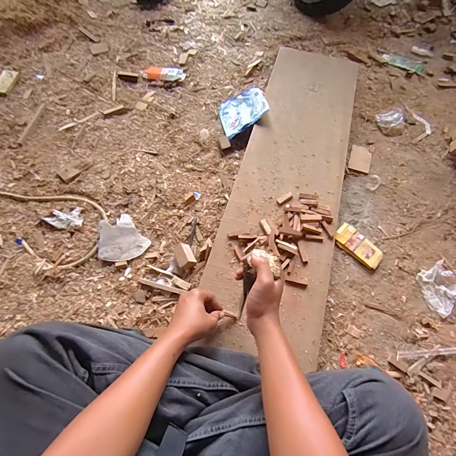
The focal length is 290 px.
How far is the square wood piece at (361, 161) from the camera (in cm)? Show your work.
Edge pixels: (363, 147), (357, 172)
True size ≈ 7.8 cm
Size in pixels = sqrt((363 - 357)^2 + (172 - 147)^2) = 26 px
Depth = focal length * true size / size in pixels = 290 * 7.8 / 26 = 87.0 cm
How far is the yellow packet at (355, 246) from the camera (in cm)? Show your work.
Edge pixels: (336, 230), (380, 262)
True size ≈ 13.5 cm
Size in pixels = sqrt((380 - 336)^2 + (262 - 230)^2) = 54 px
Depth = focal length * true size / size in pixels = 290 * 13.5 / 54 = 72.5 cm
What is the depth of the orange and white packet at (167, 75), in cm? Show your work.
Edge pixels: (142, 73), (186, 75)
True size ≈ 15.2 cm
Size in pixels = sqrt((186 - 142)^2 + (75 - 73)^2) = 44 px
Depth = focal length * true size / size in pixels = 290 * 15.2 / 44 = 100.2 cm
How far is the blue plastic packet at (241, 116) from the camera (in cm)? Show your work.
Edge pixels: (221, 124), (264, 95)
True size ≈ 16.7 cm
Size in pixels = sqrt((264 - 221)^2 + (124 - 95)^2) = 52 px
Depth = focal length * true size / size in pixels = 290 * 16.7 / 52 = 93.1 cm
